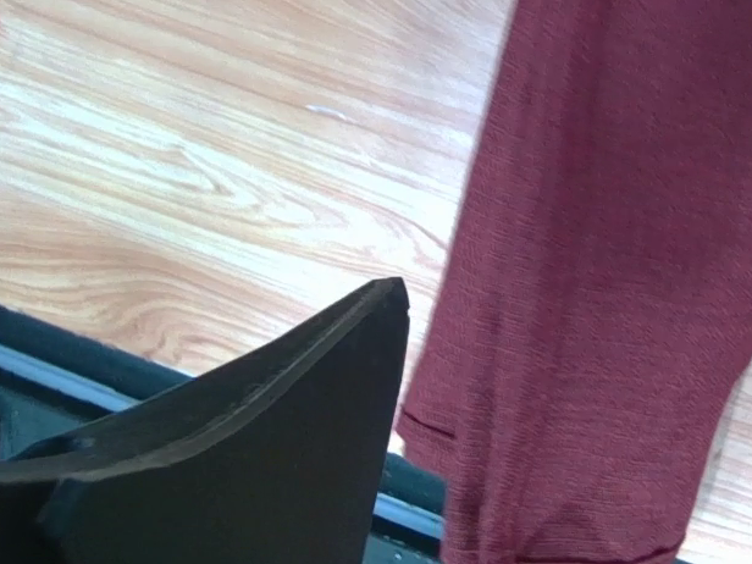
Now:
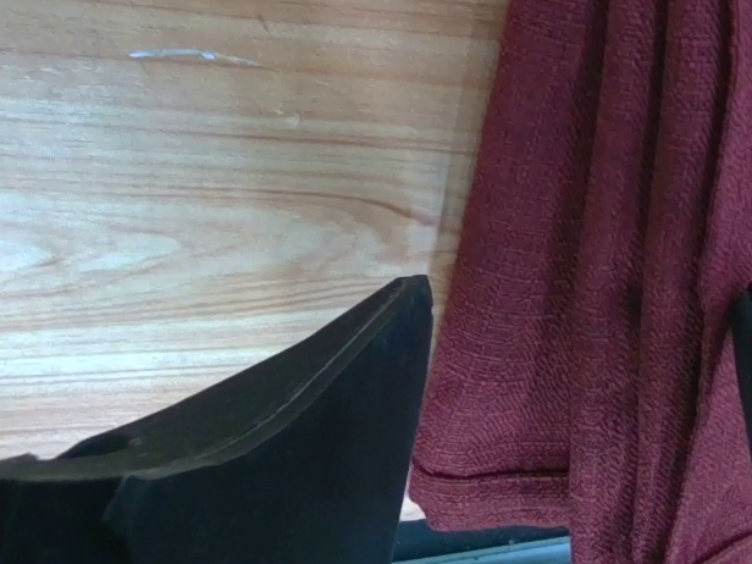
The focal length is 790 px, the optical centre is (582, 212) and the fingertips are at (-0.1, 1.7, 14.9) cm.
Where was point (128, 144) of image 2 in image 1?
[298, 153]
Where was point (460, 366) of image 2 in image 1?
[431, 344]
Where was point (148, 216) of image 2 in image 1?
[301, 195]
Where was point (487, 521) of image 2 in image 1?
[436, 470]
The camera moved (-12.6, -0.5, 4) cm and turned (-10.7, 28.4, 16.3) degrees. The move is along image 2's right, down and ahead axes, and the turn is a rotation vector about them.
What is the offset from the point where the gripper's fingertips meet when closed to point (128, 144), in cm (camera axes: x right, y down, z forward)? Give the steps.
Match in image 1: (298, 153)
Lens distortion: small
Corrected for the turn = (298, 153) rotated by (10.7, -28.4, -16.3) degrees = (-351, 137)
Parallax in x = -351 - 128 = -479 px
Pixels from centre = -351 - 582 = -933 px
Depth = (focal length * move right - pixels from centre * move ahead) / parallax = (790 * (-12.6) - (-933) * 4) / (-479) = (-9954 - (-3732)) / (-479) = -6222 / (-479) = 13.0 cm
Right of the camera = (x - centre x) * depth / focal length = (128 - 582) * 13.0 / 790 = -7.5 cm
Down from the camera = (y - centre y) * depth / focal length = (144 - 212) * 13.0 / 790 = -1.1 cm
Offset = (right, down, depth) - fingertips = (-7.5, -1.1, 13.0) - (-0.1, 1.7, 14.9) = (-7.4, -2.8, -1.9) cm
If I closed now, would that point be between the fingertips? no
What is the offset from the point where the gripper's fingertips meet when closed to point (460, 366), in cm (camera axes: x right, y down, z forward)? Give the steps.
Match in image 1: (431, 344)
Lens distortion: small
Corrected for the turn = (431, 344) rotated by (10.7, -28.4, -16.3) degrees = (-11, 318)
Parallax in x = -11 - 460 = -471 px
Pixels from centre = -11 - 582 = -593 px
Depth = (focal length * move right - pixels from centre * move ahead) / parallax = (790 * (-12.6) - (-593) * 4) / (-471) = (-9954 - (-2372)) / (-471) = -7582 / (-471) = 16.1 cm
Right of the camera = (x - centre x) * depth / focal length = (460 - 582) * 16.1 / 790 = -2.5 cm
Down from the camera = (y - centre y) * depth / focal length = (366 - 212) * 16.1 / 790 = 3.1 cm
Offset = (right, down, depth) - fingertips = (-2.5, 3.1, 16.1) - (-0.1, 1.7, 14.9) = (-2.4, 1.4, 1.2) cm
If I closed now, would that point be between the fingertips? maybe
